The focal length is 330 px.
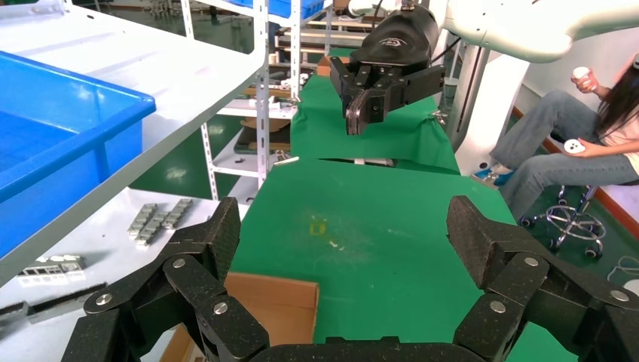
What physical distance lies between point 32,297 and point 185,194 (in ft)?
4.60

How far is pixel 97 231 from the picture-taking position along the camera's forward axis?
81.4 centimetres

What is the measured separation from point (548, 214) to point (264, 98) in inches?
83.27

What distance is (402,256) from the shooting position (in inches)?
25.48

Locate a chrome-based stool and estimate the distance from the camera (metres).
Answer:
(573,222), 1.932 metres

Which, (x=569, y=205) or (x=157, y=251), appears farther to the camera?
(x=569, y=205)

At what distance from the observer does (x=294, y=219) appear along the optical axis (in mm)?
716

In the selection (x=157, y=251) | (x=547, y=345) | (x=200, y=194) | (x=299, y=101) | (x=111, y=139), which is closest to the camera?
(x=111, y=139)

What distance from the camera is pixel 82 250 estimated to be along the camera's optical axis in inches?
29.94

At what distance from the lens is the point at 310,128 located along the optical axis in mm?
1433

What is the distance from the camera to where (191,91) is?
21.99 inches

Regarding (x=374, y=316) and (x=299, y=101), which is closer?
(x=374, y=316)

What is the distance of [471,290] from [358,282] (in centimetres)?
20.4

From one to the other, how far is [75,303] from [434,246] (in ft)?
2.36

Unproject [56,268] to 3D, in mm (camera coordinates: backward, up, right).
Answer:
(-697, -180, -567)

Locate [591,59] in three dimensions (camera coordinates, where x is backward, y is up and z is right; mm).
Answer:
(-2542, 985, 2124)

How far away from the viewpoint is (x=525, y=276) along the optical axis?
9.8cm

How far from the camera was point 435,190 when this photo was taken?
2.837 ft
